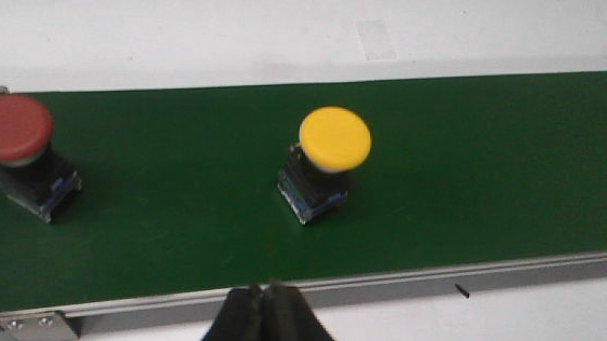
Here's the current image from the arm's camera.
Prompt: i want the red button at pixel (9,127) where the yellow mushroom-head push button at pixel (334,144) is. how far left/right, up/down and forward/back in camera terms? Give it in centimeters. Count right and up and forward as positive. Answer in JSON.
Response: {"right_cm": 15.5, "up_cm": -0.6, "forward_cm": 1.5}

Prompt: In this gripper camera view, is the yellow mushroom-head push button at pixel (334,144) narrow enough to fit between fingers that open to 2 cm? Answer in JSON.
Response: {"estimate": false}

